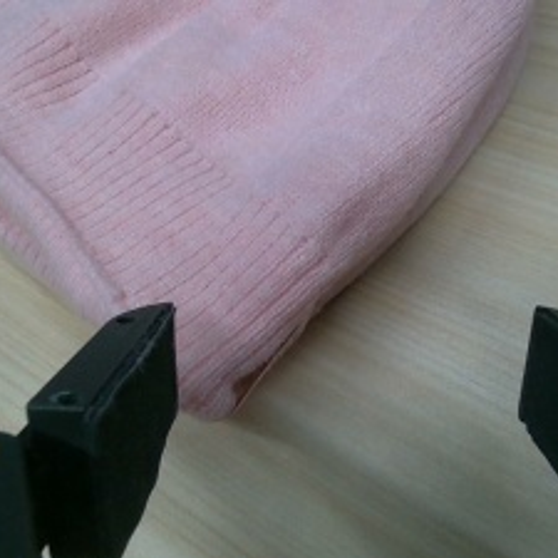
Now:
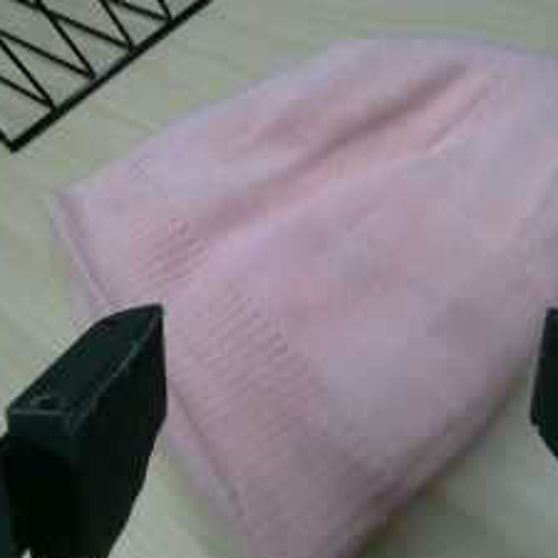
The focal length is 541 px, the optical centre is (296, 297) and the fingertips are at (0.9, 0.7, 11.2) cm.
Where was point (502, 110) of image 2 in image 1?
out of view
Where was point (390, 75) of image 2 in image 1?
out of view
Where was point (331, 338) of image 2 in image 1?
[243, 132]
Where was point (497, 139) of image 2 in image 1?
out of view
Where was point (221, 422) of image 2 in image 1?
[112, 229]
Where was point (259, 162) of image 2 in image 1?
out of view
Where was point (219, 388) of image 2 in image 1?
[110, 195]
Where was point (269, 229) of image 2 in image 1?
[166, 27]
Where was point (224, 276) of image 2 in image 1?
[114, 84]
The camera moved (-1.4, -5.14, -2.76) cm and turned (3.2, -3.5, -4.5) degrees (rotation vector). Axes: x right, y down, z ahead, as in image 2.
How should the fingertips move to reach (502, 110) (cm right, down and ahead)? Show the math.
Match in image 1: out of view, so can't triangulate
Estimated depth ≈ 20.9 cm
Right of the camera = (x - centre x) · depth / focal length = (502 - 296) · 20.9 / 541 = 8.0 cm
Down from the camera = (y - centre y) · depth / focal length = (110 - 297) · 20.9 / 541 = -7.2 cm
Offset = (right, down, depth) - fingertips = (8.0, -7.2, 20.9) - (0.9, 0.7, 11.2) = (7.1, -7.9, 9.7) cm
Would closing now pinch that exact spot? no
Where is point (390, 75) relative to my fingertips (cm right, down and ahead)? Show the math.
Match in image 1: out of view, so can't triangulate
Estimated depth ≈ 22.0 cm
Right of the camera = (x - centre x) · depth / focal length = (390 - 296) · 22.0 / 541 = 3.8 cm
Down from the camera = (y - centre y) · depth / focal length = (75 - 297) · 22.0 / 541 = -9.0 cm
Offset = (right, down, depth) - fingertips = (3.8, -9.0, 22.0) - (0.9, 0.7, 11.2) = (2.9, -9.7, 10.8) cm
Would closing now pinch that exact spot? no
